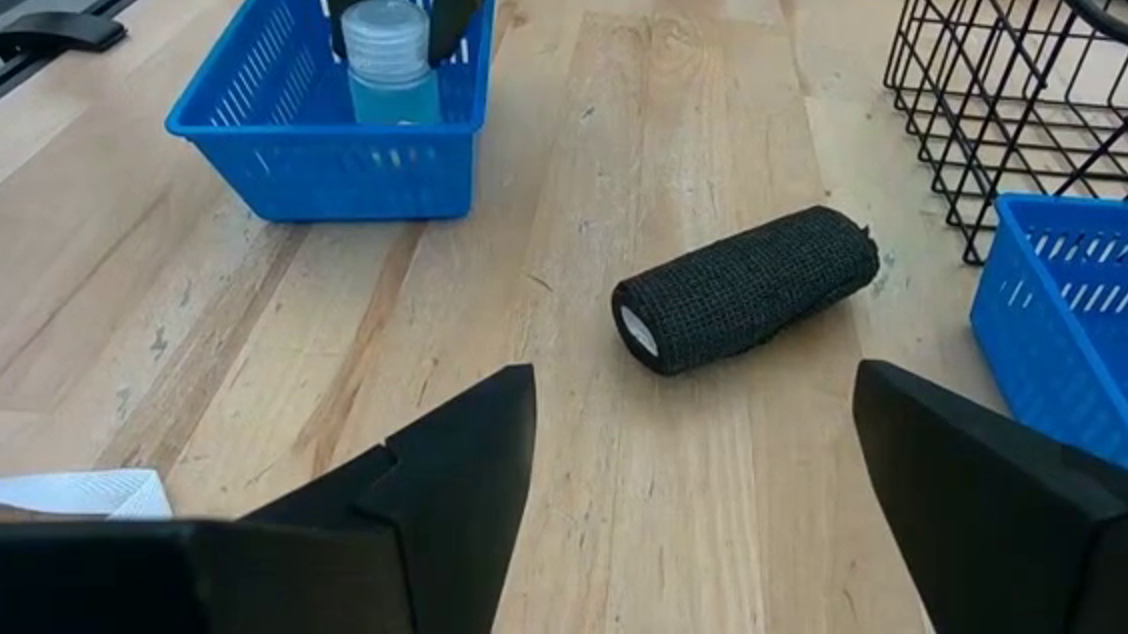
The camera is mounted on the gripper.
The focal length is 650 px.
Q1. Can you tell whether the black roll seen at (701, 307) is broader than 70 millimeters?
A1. No.

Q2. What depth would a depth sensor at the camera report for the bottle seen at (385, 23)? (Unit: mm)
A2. About 238 millimeters.

